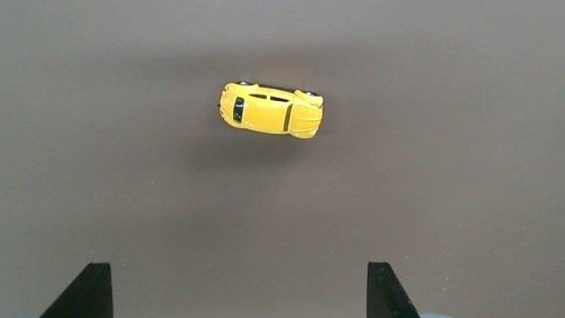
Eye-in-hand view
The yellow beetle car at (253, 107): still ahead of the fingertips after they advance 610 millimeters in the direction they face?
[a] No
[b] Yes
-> a
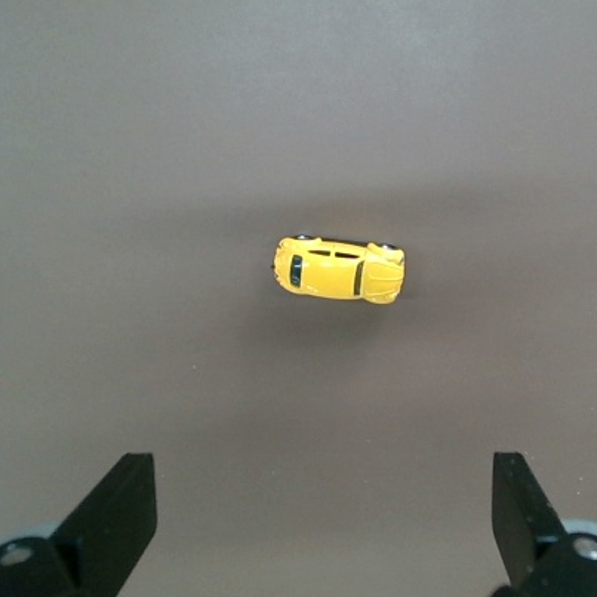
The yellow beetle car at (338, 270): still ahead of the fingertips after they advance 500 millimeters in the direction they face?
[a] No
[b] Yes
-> a
